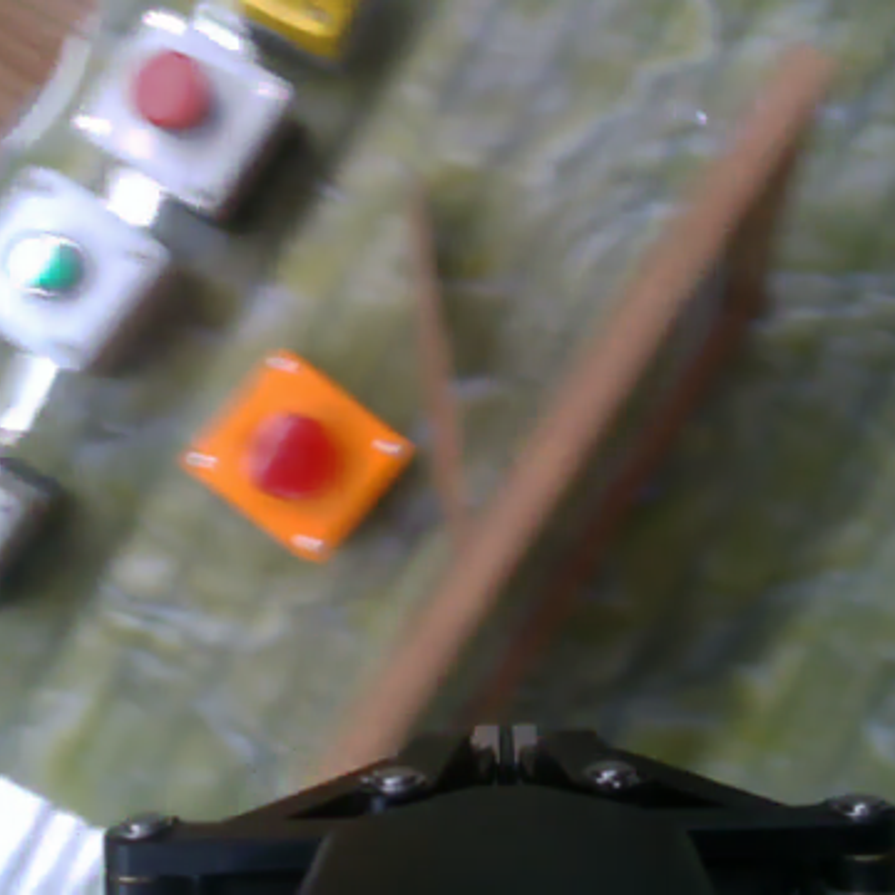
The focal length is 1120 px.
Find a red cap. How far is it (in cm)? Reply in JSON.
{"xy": [172, 88], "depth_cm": 52.2}
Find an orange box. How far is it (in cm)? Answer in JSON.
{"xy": [309, 520], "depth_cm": 50.4}
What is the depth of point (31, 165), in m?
0.549
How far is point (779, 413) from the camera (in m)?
0.573
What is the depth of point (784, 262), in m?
0.575
